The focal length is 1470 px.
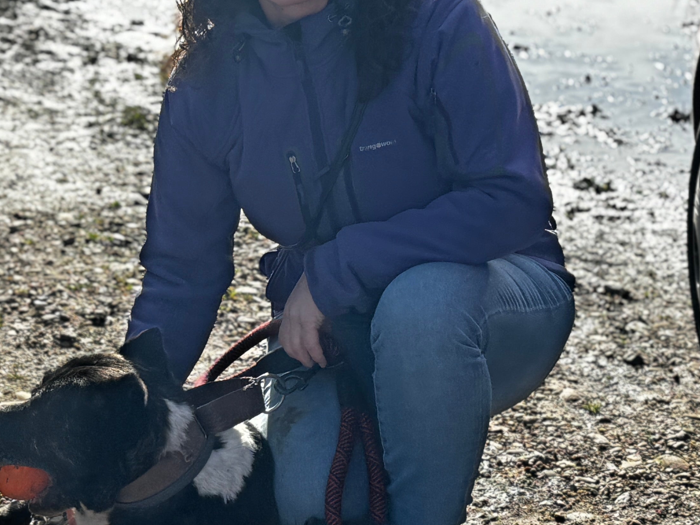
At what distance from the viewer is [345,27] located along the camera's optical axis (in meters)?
2.72

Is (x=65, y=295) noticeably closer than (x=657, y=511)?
No

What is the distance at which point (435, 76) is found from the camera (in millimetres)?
2669

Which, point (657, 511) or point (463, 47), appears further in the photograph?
point (657, 511)

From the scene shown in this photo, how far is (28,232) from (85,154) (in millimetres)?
808

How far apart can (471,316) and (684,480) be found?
3.81ft

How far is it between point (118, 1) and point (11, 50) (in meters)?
1.13

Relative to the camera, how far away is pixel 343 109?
2.73 meters

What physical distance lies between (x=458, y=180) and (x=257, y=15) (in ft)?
1.63

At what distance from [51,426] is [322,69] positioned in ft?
2.83

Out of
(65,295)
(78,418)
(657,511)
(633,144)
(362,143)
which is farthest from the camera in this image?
(633,144)

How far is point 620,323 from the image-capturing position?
172 inches

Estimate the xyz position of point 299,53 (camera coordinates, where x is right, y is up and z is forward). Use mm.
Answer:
(-94, 391, 2751)

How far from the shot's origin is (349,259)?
261 centimetres

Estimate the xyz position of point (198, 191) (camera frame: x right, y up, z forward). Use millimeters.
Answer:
(-295, 139, 2855)

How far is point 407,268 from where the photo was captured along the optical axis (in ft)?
8.63

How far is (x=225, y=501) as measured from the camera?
8.44ft

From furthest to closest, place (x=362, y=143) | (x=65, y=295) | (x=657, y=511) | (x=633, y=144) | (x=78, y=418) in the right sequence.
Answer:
(x=633, y=144) > (x=65, y=295) > (x=657, y=511) > (x=362, y=143) > (x=78, y=418)

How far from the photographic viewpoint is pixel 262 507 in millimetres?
2664

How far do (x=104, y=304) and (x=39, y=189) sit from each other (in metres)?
1.03

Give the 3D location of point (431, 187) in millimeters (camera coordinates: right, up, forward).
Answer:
(151, 140, 2770)

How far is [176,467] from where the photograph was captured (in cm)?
246
